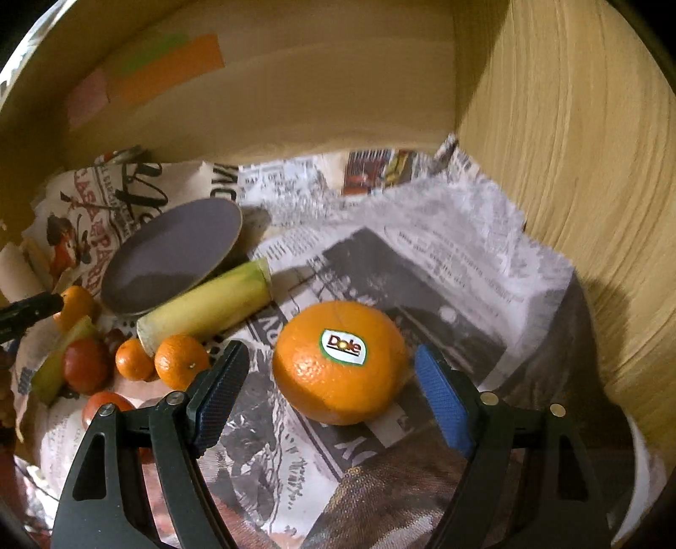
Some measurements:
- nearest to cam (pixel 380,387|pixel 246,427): pixel 380,387
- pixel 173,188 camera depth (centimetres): 32.4
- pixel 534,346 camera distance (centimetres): 14.1
